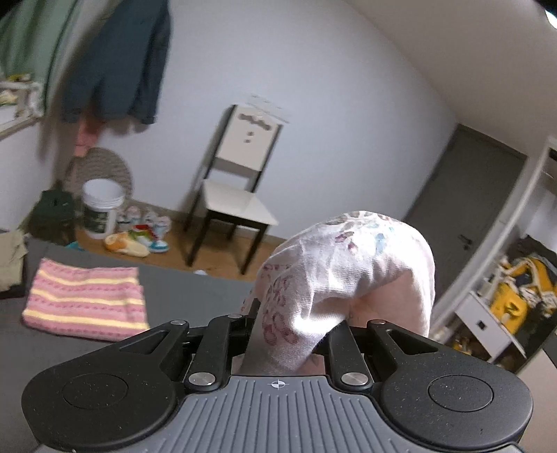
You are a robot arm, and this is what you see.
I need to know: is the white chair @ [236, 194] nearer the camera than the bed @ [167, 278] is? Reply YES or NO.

NO

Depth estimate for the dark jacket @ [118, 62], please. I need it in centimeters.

77.7 cm

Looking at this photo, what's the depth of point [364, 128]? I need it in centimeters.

183.3 cm

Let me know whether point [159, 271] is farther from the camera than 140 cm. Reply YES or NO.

NO

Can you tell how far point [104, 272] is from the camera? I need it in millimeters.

464 mm

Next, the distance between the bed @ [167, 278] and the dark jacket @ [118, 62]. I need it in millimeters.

972 mm

